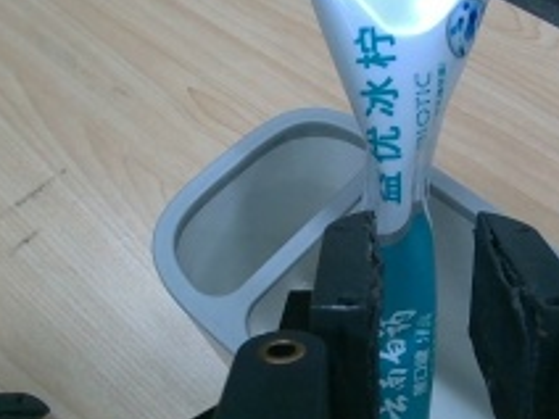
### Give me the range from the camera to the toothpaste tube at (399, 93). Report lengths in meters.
Looks like 0.087 meters.

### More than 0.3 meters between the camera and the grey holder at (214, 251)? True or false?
False

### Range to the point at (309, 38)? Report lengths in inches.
14.0 inches from the camera.

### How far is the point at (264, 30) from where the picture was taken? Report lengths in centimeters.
Somewhere near 36.2 centimeters.

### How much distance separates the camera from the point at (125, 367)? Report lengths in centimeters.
Its depth is about 26.1 centimeters.

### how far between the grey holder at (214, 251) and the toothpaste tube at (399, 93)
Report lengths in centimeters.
approx 11.1 centimeters

